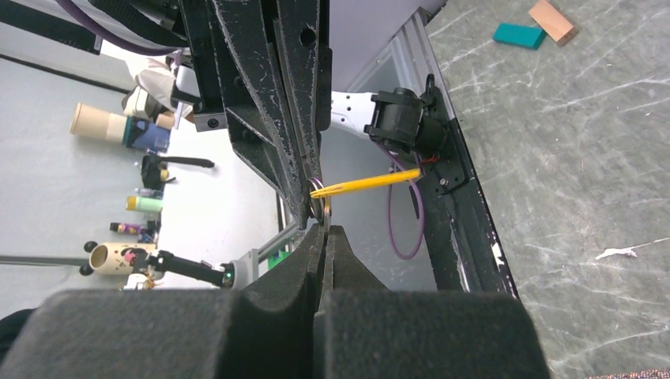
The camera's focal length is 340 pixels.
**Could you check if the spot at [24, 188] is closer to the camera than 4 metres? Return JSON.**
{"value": true}

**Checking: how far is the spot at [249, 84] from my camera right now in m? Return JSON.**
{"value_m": 0.143}

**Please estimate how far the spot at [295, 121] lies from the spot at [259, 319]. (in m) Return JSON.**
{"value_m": 0.114}

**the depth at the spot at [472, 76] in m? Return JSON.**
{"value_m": 0.564}

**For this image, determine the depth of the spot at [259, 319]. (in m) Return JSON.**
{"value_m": 0.042}

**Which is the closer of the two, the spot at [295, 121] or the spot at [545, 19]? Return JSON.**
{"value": "spot at [295, 121]"}

